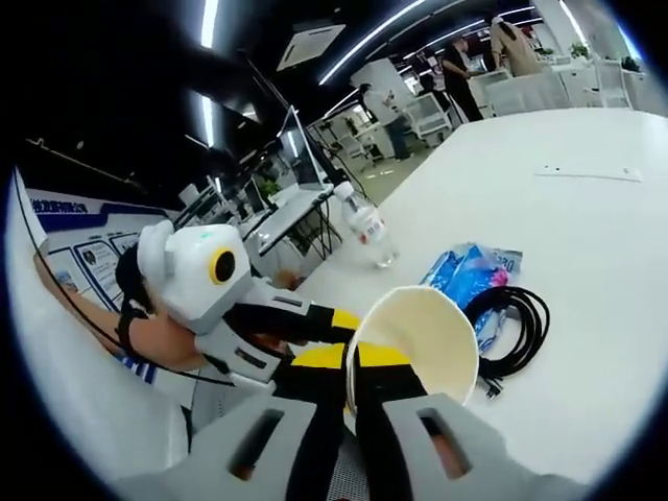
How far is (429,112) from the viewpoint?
2.412 m

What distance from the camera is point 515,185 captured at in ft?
1.176

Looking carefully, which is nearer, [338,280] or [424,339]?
[424,339]

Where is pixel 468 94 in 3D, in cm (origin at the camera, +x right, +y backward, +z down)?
(151.6, -192.1, -183.4)

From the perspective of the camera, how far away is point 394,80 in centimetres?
377.3

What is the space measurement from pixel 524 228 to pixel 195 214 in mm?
5147

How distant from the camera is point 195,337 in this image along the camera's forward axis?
122mm

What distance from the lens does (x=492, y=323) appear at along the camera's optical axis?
0.205m

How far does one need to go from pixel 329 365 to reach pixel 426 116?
10.474ft

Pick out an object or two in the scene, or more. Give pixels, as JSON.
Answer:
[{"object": "black cable", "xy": [514, 324]}]

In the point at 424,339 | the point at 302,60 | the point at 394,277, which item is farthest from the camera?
the point at 302,60

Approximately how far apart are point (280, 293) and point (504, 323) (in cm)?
25.2

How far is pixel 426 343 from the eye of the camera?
11.8 centimetres

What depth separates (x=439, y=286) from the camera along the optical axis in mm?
273

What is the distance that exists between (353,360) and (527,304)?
0.227 meters

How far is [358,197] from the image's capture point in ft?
1.247

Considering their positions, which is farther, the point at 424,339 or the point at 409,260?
the point at 409,260

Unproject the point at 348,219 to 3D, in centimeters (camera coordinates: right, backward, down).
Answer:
(0.7, -38.6, -4.3)
